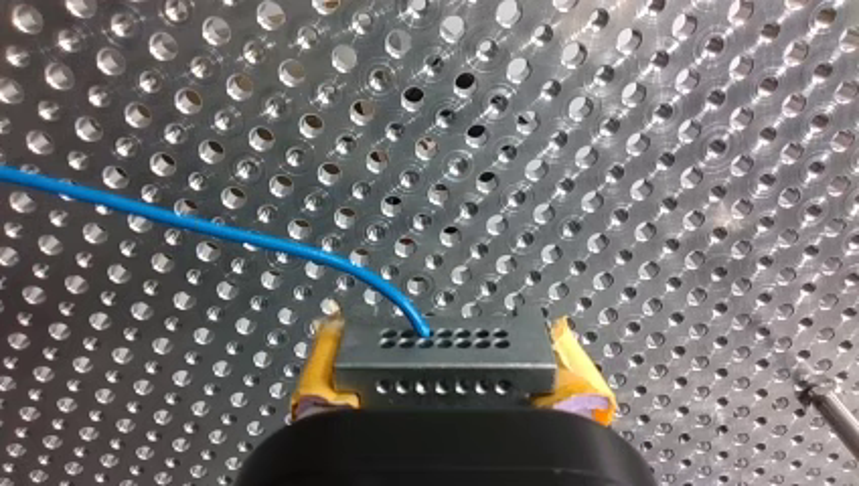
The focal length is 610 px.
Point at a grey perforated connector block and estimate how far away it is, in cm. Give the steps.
Pixel: (481, 365)
Endpoints: (336, 362), (553, 357)
Apparent span = sqrt((553 - 336)^2 + (362 - 357)^2) = 217 px
Actual span ≈ 4.0 cm
Distance from the camera = focal length * actual span / apparent span = 610 * 4.0 / 217 = 11.2 cm
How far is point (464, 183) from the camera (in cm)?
24.6
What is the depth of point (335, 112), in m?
0.229
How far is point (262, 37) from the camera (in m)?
0.215
